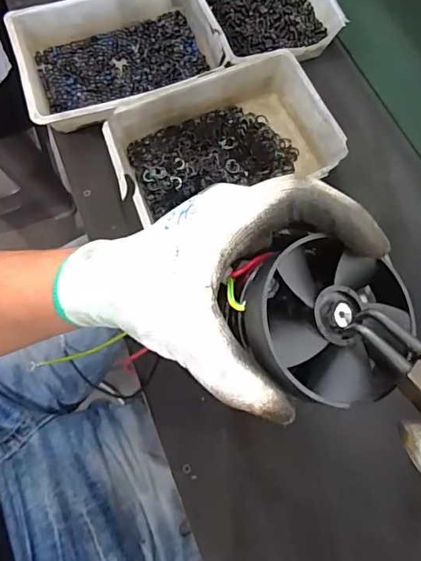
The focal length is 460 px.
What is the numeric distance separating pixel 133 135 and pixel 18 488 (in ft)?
1.204

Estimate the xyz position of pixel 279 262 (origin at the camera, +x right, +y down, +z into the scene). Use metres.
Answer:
(0.029, -0.009, 0.199)

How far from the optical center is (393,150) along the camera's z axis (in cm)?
49.0

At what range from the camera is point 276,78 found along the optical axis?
451 mm

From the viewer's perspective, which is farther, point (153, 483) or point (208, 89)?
point (153, 483)

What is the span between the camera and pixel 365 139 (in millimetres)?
498

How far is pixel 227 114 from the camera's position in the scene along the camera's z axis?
0.466m

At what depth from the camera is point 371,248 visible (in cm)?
19.8

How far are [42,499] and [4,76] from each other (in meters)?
0.549

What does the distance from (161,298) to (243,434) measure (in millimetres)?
216

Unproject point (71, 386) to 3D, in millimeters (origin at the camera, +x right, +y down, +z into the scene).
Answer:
(-168, 120, 587)

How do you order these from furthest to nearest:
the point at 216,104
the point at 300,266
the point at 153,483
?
the point at 153,483 → the point at 216,104 → the point at 300,266

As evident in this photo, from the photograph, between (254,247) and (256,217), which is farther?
(254,247)

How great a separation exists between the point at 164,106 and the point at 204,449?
306mm

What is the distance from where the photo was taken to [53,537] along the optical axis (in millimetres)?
494

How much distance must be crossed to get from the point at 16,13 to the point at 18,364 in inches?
15.07

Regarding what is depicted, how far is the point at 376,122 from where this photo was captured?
492 mm

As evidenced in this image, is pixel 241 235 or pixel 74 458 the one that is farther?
pixel 74 458

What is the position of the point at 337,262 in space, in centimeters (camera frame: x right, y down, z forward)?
(5.6, -1.0, 20.7)

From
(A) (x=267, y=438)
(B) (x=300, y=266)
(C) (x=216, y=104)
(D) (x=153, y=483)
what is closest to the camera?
(B) (x=300, y=266)

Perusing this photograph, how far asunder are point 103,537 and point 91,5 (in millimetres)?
544

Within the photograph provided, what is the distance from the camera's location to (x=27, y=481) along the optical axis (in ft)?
1.664

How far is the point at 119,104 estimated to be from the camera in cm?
41.4
